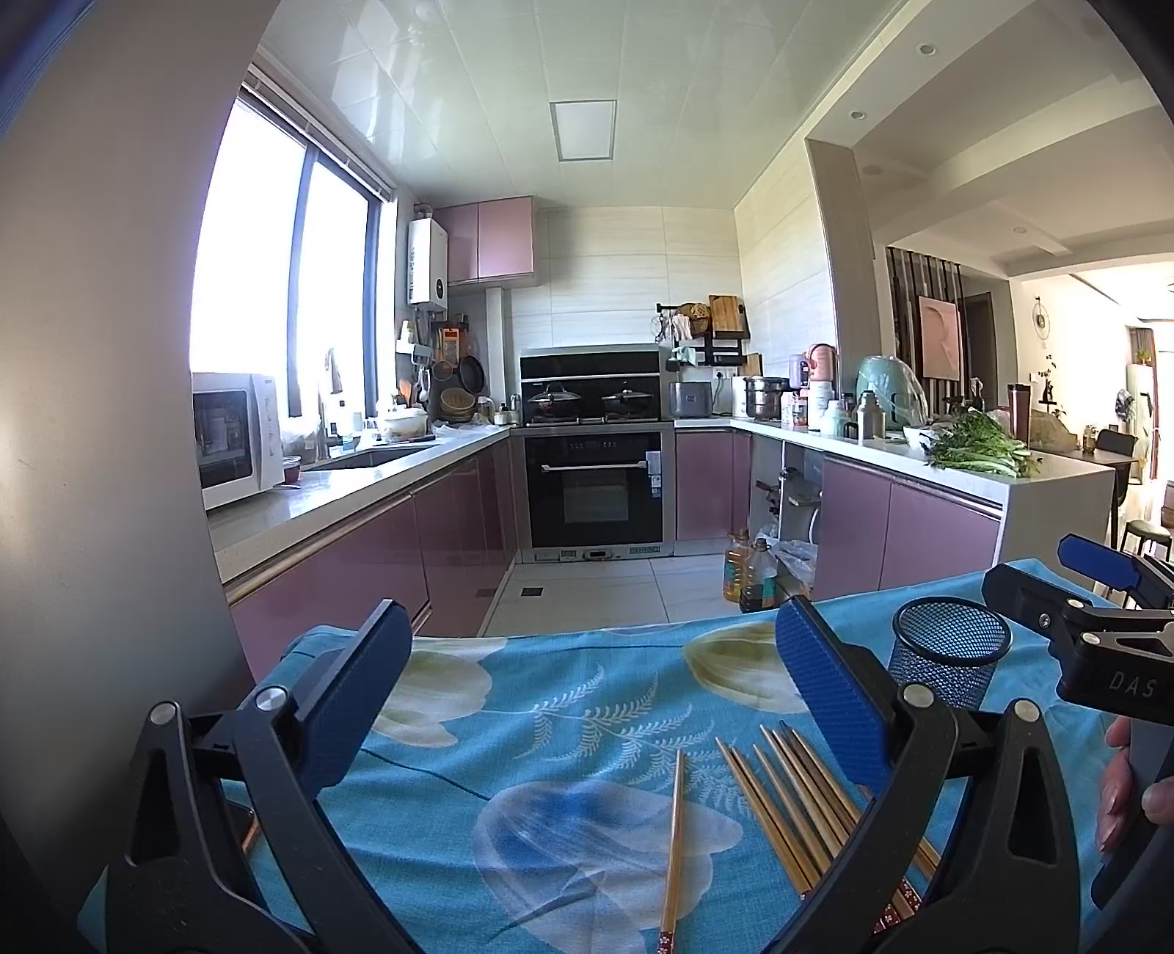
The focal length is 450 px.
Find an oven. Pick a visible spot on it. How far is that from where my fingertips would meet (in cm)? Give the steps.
Where the fingertips would meet: at (590, 592), depth ≈ 13.1 cm
Oven: at (596, 485), depth ≈ 247.5 cm
Forward = object depth - fingertip depth = 247.5 - 13.1 = 234.4 cm
Right of the fingertips ≈ 2.9 cm
Down from the fingertips ≈ 2.6 cm
Straight-line distance = √(forward² + right² + down²) = √(234.4² + 2.9² + 2.6²) = 234.4 cm
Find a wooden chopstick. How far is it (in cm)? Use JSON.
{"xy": [679, 800], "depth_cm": 21.4}
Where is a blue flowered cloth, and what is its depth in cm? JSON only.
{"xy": [503, 800], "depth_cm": 22.0}
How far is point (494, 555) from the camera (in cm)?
205.6
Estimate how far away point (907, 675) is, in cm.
20.5
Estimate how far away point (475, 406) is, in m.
2.748
